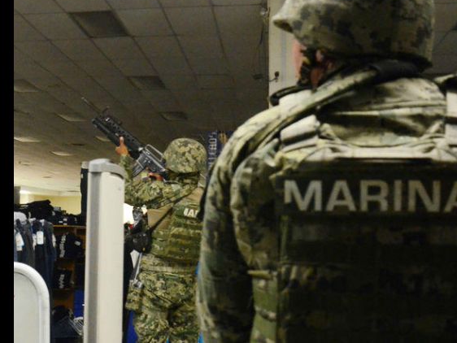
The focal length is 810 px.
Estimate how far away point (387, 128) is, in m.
2.658
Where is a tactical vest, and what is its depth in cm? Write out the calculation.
Pixel: (180, 232)
Edges: (172, 262), (197, 187)
Size in pixels = √((197 − 172)² + (262 − 187)²) = 79 px
Real size ≈ 46.8 cm
Distance from the camera = focal length × real size / size in pixels = 810 × 46.8 / 79 = 479.8 cm
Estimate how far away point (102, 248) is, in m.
2.944
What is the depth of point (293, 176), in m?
2.614
